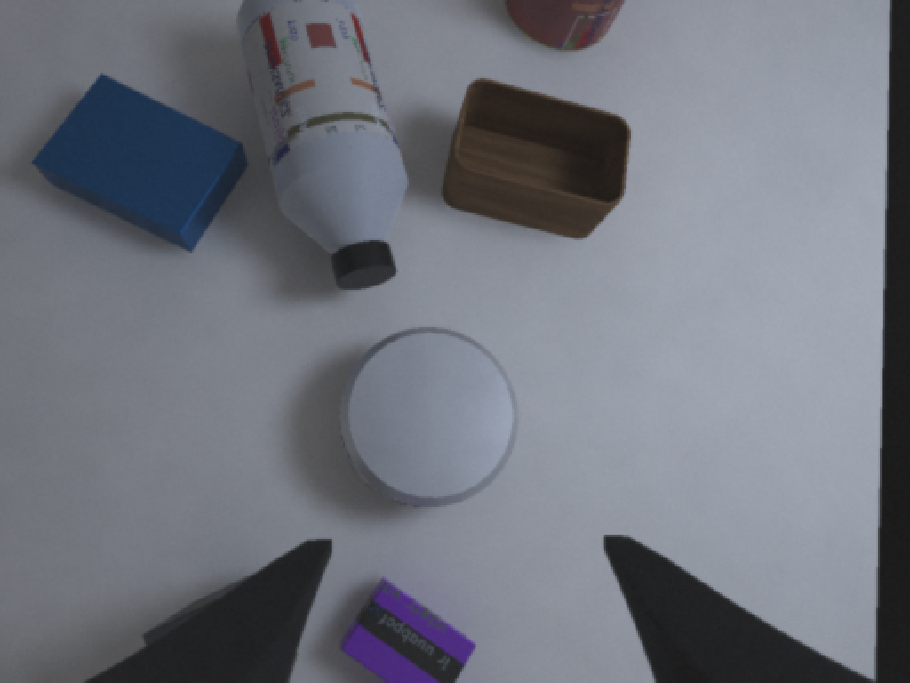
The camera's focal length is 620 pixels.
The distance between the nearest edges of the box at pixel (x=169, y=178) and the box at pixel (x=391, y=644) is 191 mm.
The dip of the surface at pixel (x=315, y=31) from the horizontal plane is 4 deg.
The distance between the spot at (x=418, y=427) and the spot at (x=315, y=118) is 150 mm.
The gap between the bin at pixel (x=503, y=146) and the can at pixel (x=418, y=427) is 81 mm.
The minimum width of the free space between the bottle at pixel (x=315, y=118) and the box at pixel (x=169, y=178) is 12 mm.
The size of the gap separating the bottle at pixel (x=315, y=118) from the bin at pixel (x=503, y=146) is 26 mm.
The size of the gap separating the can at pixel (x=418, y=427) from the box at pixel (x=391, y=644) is 35 mm.
